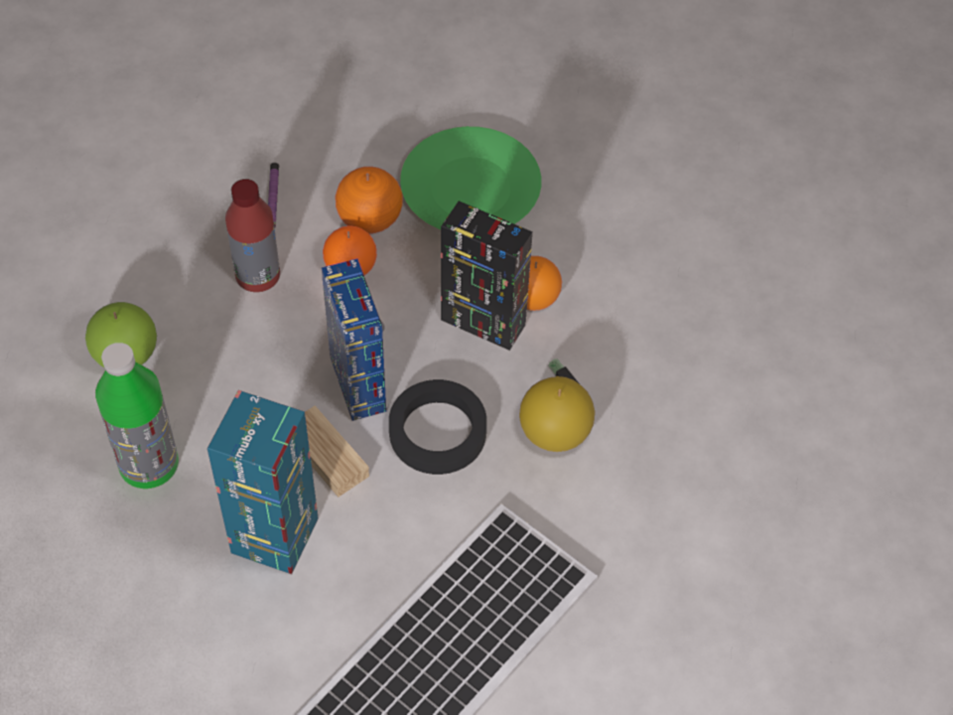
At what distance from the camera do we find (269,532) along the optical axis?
5.386ft

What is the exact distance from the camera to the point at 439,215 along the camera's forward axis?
196.0 cm

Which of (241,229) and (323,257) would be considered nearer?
(241,229)

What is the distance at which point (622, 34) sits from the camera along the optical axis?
214.7cm

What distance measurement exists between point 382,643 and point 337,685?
2.45 inches

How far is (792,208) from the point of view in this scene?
1.99m

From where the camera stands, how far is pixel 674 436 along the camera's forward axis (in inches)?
71.19

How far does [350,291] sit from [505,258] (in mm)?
167

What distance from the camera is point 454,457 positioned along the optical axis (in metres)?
1.76

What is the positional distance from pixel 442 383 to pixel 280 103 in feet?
1.57

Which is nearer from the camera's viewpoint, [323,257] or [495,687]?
[495,687]

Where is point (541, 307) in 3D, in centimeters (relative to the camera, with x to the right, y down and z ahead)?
(7.4, -5.7, 187.2)

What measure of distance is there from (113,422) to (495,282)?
429 millimetres

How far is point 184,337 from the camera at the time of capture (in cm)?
186.9

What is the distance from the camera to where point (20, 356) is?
1.85 m

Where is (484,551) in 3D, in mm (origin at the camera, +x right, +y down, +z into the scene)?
(9, 201, 1708)

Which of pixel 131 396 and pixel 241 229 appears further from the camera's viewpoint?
pixel 241 229
